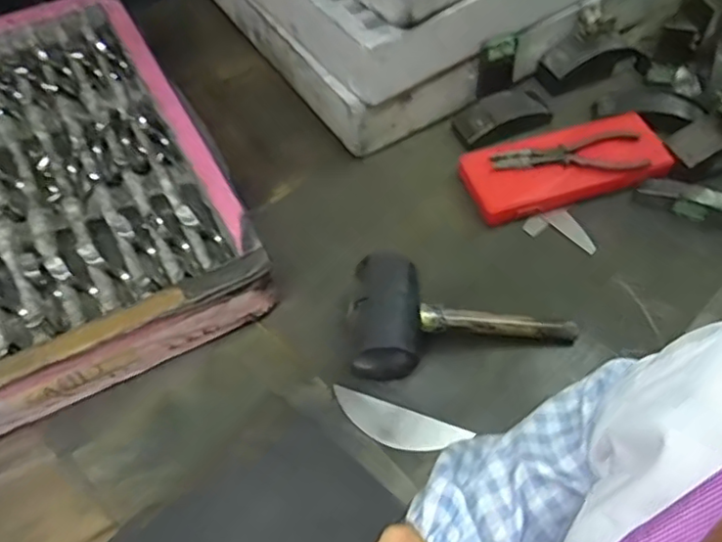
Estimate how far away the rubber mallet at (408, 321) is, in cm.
67.0
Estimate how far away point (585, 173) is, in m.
0.788
